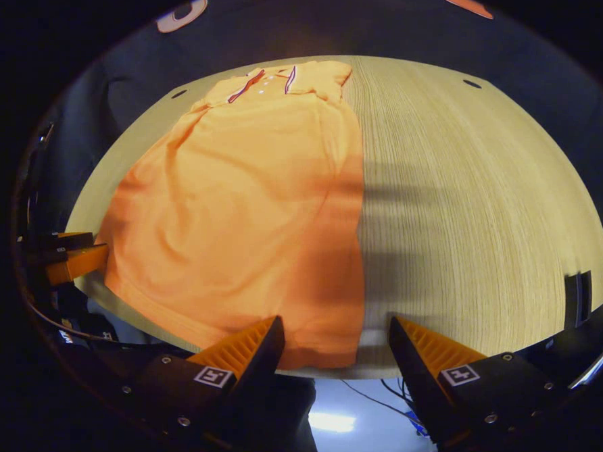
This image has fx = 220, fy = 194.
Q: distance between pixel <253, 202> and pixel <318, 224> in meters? 0.058 m
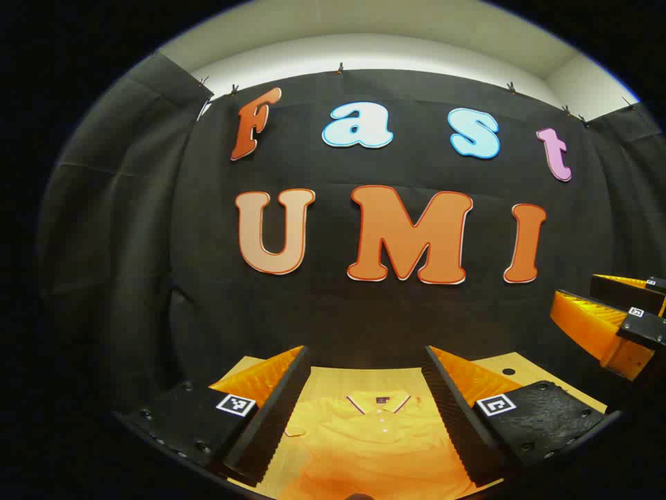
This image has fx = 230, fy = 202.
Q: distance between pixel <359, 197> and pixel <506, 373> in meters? 0.901 m
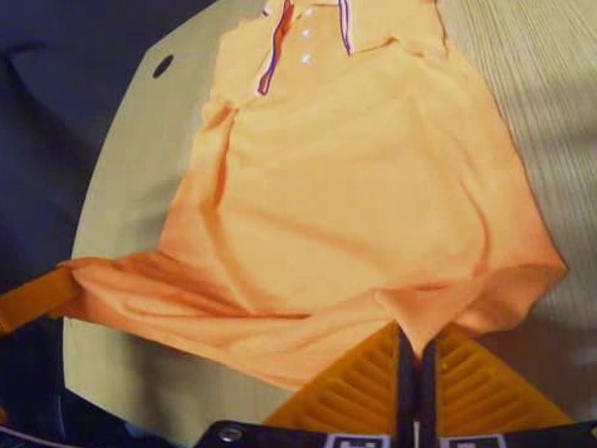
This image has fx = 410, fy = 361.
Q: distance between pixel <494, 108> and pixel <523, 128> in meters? 0.024 m
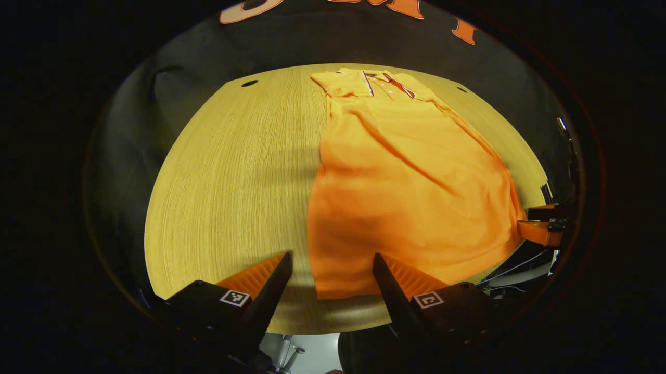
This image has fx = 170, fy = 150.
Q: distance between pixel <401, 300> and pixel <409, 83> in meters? 0.512 m
